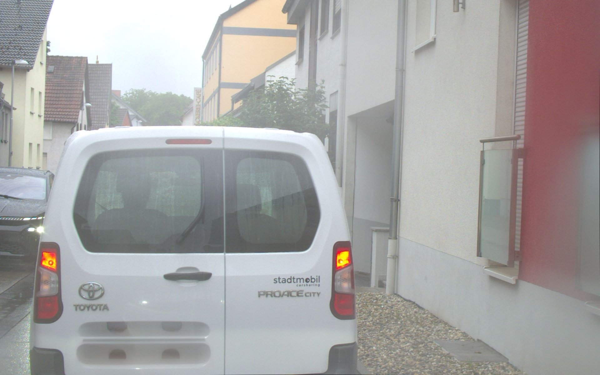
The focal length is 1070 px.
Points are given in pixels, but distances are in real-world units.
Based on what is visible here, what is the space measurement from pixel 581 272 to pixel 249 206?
112 inches

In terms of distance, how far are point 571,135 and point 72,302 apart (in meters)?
3.87

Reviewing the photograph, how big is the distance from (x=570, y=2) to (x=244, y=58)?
46982 millimetres

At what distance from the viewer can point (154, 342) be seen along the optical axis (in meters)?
5.46

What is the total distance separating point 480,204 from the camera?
1017 cm

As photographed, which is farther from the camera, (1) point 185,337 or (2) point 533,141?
(2) point 533,141

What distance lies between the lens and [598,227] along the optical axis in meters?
6.59

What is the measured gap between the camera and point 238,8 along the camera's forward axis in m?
54.2

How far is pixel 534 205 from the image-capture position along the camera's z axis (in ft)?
27.6

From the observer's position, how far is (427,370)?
8586 millimetres

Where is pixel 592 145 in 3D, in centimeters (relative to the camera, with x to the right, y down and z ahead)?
(196, -25, 711)

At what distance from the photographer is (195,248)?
217 inches

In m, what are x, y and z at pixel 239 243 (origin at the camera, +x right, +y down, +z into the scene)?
(-0.30, 0.31, 5.53)

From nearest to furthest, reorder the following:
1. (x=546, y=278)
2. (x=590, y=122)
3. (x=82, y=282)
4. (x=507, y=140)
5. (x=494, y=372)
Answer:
(x=82, y=282) < (x=590, y=122) < (x=546, y=278) < (x=494, y=372) < (x=507, y=140)

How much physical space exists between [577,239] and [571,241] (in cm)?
17

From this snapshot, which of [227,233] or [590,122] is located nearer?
[227,233]

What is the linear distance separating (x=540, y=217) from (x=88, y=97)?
236ft

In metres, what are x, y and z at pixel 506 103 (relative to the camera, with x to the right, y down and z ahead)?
(1.83, -0.70, 9.42)

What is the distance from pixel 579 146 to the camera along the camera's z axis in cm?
742

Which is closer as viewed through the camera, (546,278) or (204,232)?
(204,232)

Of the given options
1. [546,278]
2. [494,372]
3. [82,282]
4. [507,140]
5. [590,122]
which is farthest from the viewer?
[507,140]

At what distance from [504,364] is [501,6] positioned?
10.4 ft

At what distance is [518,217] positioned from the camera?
8681mm
